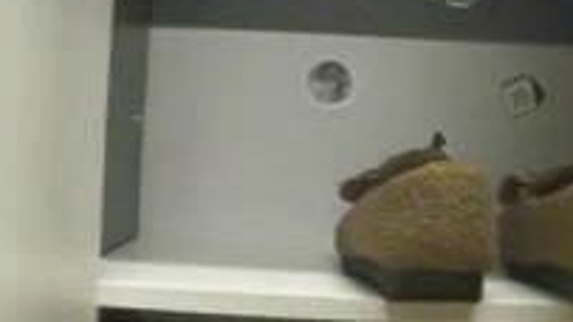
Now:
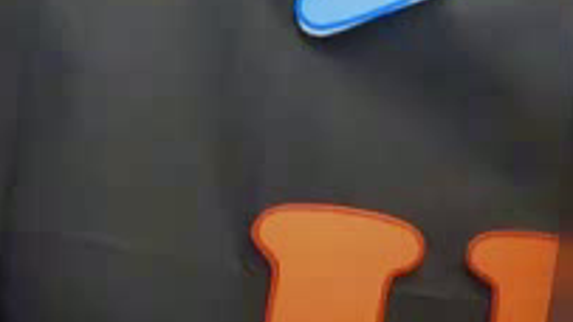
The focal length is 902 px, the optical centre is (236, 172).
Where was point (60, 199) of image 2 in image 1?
out of view
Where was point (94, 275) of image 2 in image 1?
out of view
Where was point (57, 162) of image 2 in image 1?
out of view
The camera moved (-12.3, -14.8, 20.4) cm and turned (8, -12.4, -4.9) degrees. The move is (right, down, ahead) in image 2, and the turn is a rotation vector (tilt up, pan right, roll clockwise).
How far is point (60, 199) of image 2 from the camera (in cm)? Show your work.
In image 1: out of view, so can't triangulate
Depth by eye ≈ 82.5 cm
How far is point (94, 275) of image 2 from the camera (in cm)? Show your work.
In image 1: out of view, so can't triangulate
Depth by eye ≈ 80.5 cm
